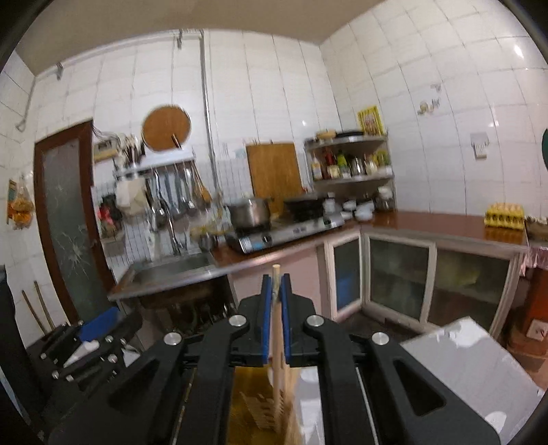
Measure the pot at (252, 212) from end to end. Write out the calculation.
Actual span ≈ 23.5 cm
Edge pixels: (230, 217), (269, 208)
Span in the image = √((269 - 230)² + (217 - 208)²) = 40 px
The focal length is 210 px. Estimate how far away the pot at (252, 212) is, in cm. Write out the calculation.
Distance from the camera = focal length · actual span / span in the image = 210 · 23.5 / 40 = 123.4 cm
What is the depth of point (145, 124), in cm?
118.1
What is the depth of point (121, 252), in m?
1.21
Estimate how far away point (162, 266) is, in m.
1.10
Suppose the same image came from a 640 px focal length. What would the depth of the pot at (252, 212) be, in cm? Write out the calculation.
Distance from the camera = focal length · actual span / span in the image = 640 · 23.5 / 40 = 376.0 cm
